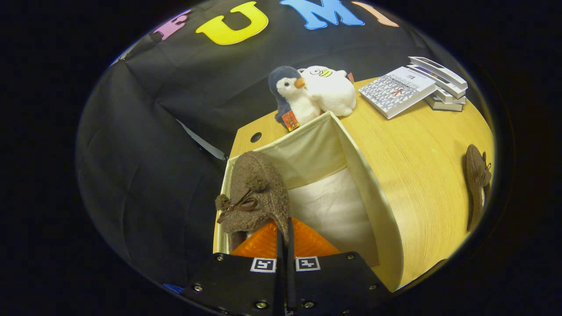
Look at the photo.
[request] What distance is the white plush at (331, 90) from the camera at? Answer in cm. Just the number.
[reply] 31.6
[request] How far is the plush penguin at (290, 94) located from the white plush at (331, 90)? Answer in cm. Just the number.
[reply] 11.2
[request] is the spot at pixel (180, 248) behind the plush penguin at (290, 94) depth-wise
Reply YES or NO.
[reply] YES
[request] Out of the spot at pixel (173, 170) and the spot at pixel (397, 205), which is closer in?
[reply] spot at pixel (397, 205)
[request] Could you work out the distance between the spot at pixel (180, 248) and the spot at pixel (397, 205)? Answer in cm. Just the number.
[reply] 86.5
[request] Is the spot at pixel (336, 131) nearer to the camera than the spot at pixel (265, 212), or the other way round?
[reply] spot at pixel (265, 212)
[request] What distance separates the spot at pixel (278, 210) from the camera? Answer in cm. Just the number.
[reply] 12.9
